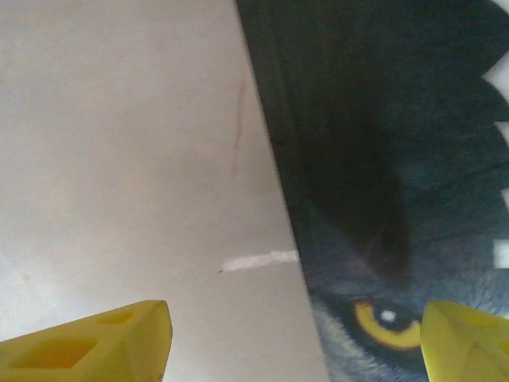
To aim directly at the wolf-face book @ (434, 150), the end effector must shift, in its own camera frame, up.
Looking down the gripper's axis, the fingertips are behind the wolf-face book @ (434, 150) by 1 cm.
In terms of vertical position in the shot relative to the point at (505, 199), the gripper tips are further down.
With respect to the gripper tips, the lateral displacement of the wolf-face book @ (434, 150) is 3 cm right.
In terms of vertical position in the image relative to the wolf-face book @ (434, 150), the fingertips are further down.
